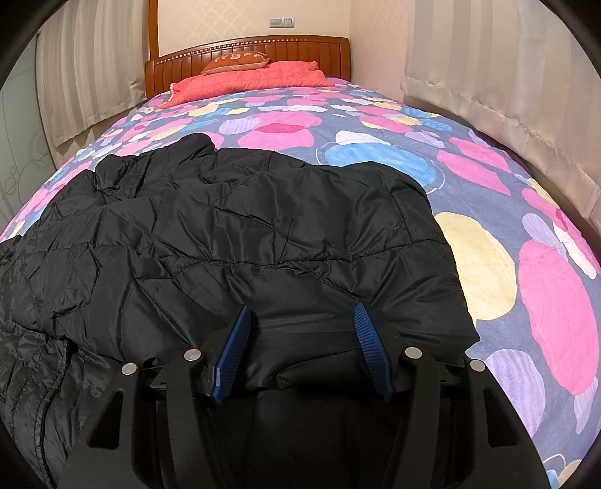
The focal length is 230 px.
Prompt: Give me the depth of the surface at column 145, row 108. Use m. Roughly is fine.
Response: Close to 0.95 m.

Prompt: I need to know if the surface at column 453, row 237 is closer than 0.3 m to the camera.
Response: yes

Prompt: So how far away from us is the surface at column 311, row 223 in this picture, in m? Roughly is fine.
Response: It's about 0.14 m away.

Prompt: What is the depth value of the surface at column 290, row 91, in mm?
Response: 764 mm, roughly.

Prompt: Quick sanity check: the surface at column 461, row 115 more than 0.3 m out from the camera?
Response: yes

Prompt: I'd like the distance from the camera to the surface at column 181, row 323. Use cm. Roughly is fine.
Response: Maybe 10 cm.

